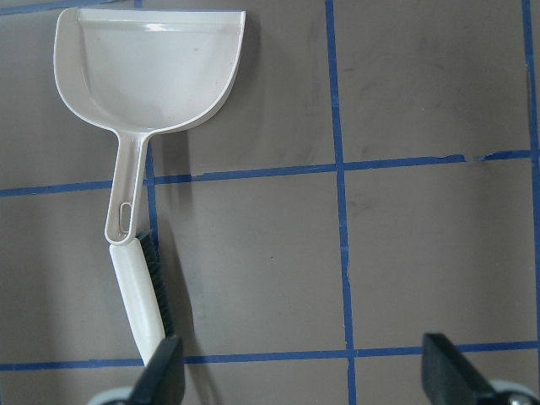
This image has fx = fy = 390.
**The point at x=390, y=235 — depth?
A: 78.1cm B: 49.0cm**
B

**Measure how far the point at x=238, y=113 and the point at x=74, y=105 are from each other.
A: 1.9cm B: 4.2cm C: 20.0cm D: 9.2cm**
C

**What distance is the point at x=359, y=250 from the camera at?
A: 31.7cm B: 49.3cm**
B

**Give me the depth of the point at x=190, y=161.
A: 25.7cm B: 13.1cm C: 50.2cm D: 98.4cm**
C

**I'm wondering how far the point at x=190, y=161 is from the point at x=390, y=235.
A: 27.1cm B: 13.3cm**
A

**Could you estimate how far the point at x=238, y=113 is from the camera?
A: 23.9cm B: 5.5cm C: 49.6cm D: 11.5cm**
C

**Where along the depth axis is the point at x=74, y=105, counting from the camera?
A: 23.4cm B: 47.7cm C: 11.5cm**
B

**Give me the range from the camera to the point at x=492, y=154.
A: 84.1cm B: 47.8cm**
B

